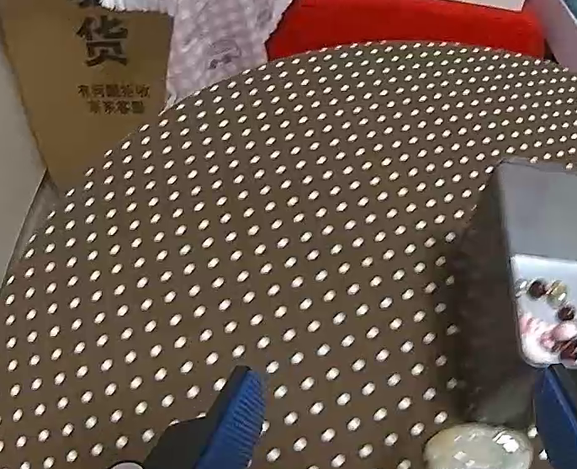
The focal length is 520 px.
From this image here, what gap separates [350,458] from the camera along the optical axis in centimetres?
19.4

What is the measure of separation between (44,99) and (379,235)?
929 millimetres

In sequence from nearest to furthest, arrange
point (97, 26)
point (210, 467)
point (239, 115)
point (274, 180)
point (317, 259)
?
point (210, 467) < point (317, 259) < point (274, 180) < point (239, 115) < point (97, 26)

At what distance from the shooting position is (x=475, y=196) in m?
0.280

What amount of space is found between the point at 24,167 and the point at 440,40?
1.020m

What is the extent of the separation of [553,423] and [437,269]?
15.9cm

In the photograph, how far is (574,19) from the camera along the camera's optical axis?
1.074 m

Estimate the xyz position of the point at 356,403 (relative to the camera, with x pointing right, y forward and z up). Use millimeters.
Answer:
(27, 209, -71)

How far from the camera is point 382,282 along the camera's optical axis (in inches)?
9.64

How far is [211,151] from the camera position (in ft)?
0.974

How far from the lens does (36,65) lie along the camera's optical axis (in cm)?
89.2

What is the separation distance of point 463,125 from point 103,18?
28.70 inches

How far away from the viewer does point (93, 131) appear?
101.0cm

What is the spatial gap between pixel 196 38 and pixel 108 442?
0.656m

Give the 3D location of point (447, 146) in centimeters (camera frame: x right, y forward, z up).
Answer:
(9.5, 30.4, 5.4)

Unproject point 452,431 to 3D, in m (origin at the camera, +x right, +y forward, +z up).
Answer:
(0.063, 0.191, -0.080)

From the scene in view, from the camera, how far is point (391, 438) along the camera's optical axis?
0.655 feet

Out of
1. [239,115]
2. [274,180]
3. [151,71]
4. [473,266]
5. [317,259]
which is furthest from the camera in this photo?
[151,71]

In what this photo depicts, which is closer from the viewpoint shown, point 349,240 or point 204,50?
point 349,240

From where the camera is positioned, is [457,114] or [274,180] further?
[457,114]

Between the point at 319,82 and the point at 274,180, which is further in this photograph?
the point at 319,82

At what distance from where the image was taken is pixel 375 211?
27.2cm

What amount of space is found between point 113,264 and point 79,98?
32.35 inches
